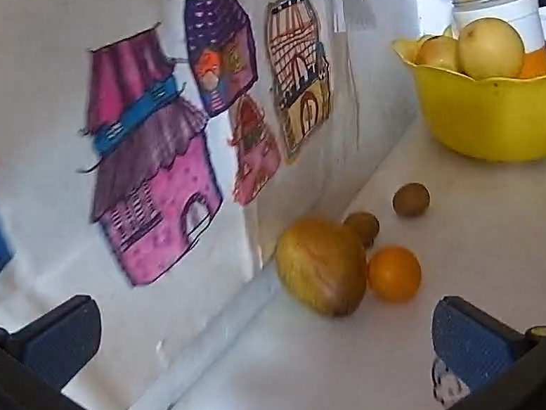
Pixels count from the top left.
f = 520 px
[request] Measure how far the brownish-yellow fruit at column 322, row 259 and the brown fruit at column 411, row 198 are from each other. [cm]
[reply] Approx. 12.9 centimeters.
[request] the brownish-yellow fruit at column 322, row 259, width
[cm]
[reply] Approx. 5.6 centimeters.
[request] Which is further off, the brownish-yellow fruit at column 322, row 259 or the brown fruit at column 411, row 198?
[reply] The brown fruit.
